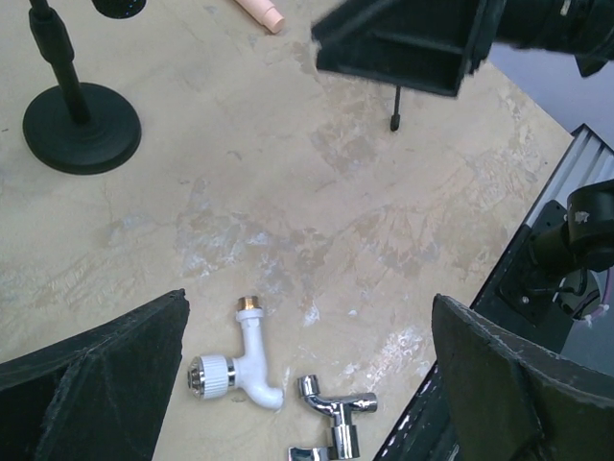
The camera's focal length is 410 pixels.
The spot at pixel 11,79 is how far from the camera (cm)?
46.3 centimetres
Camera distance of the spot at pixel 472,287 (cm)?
51.3 centimetres
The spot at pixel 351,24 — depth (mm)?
219 millimetres
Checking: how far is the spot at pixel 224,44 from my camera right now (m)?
0.558 metres
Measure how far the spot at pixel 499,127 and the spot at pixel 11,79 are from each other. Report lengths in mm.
652 millimetres
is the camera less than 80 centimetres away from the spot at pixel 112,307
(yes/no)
yes
